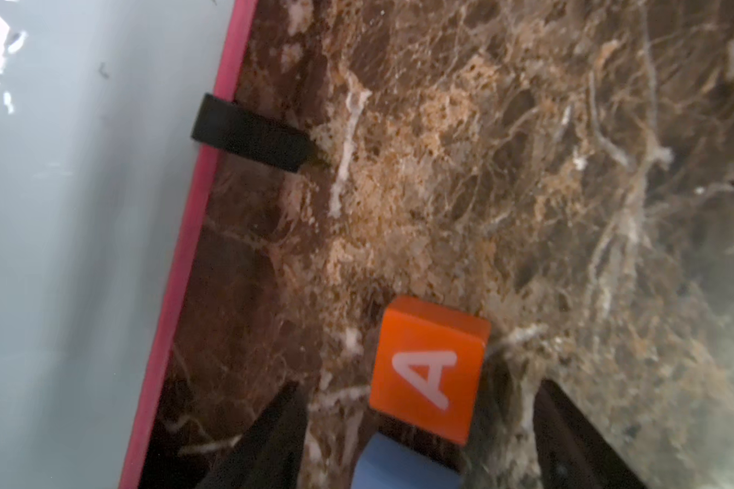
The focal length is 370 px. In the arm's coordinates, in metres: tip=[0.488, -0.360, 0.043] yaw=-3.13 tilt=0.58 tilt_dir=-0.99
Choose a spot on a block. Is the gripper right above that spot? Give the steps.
Block: at (433, 340)
Where the gripper would land: (429, 384)
Error right in the image ≈ 0.002 m
Error up in the image ≈ 0.012 m
Image right, in the arm's axes = (cos(yaw), sin(yaw)) = (cos(-3.13), sin(-3.13)) = (-1.000, -0.012)
Image up, in the arm's axes = (-sin(yaw), cos(yaw)) = (0.012, -1.000)
Move = error right × image right + error up × image up = 0.002 × (-1.000, -0.012) + 0.012 × (0.012, -1.000) = (-0.002, -0.012) m
Target = tip + move = (0.488, -0.360) + (-0.002, -0.012) = (0.486, -0.372) m
Length of the move = √((-0.002)² + (-0.012)²) = 0.012 m
Lined up (within 0.02 m)? 0.012 < 0.02, so yes
